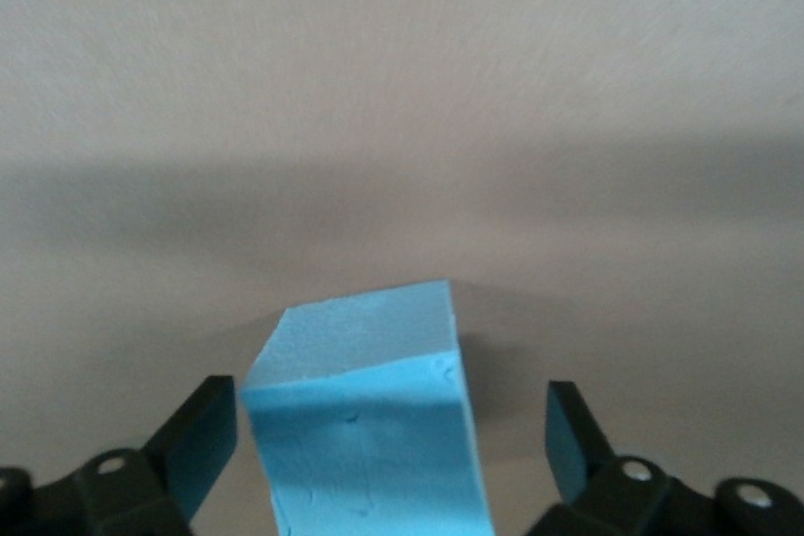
Prompt: Quick sanity check: is the blue block at 359,424 closer than 7 cm to the end effector tips? (yes/no)
Response: Yes

